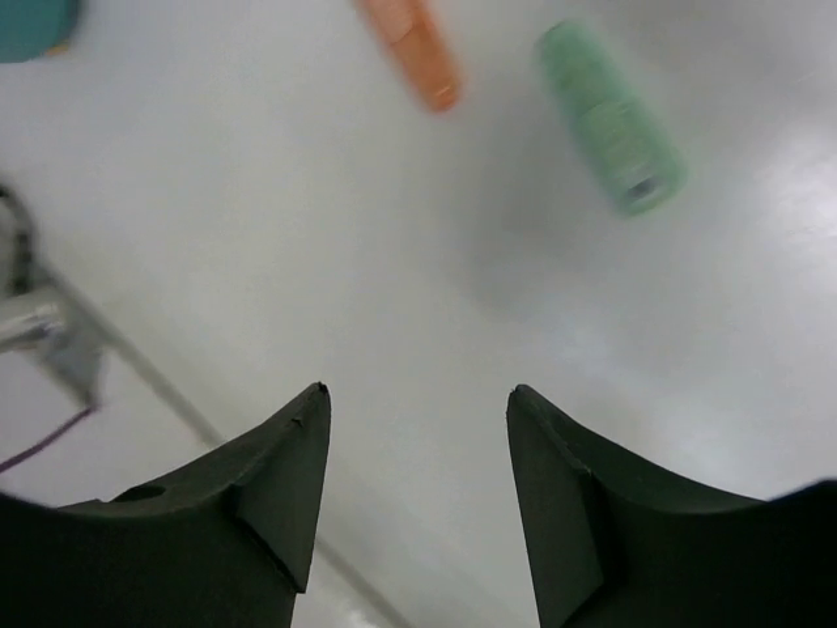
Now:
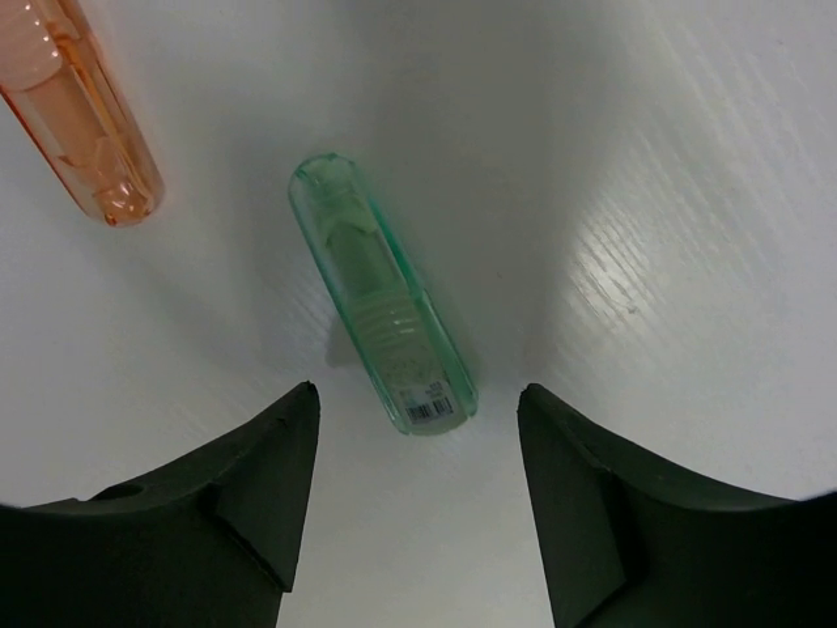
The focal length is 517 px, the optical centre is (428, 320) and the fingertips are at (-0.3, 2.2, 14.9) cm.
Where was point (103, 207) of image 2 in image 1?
[432, 100]
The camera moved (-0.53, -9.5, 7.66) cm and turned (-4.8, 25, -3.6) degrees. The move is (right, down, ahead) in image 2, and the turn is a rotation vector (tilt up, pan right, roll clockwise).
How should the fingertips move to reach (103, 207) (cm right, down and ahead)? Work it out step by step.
In image 1: (432, 100)
Lens distortion: small
Corrected for the turn = (432, 100) rotated by (4.8, -25, 3.6) degrees = (205, 15)
Parallax in y = 15 - 207 = -192 px
Pixels from centre = 15 - 320 = -305 px
Depth = (focal length * move down - pixels from centre * move ahead) / parallax = (517 * (-9.5) - (-305) * 7.66) / (-192) = (-4911.5 - (-2336.3)) / (-192) = -2575.2 / (-192) = 13.4 cm
Right of the camera = (x - centre x) * depth / focal length = (103 - 428) * 13.4 / 517 = -8.4 cm
Down from the camera = (y - centre y) * depth / focal length = (207 - 320) * 13.4 / 517 = -2.9 cm
From the fingertips = (right, down, depth) - fingertips = (-8.4, -2.9, 13.4) - (-0.3, 2.2, 14.9) = (-8.1, -5.1, -1.5) cm
Between the fingers? no
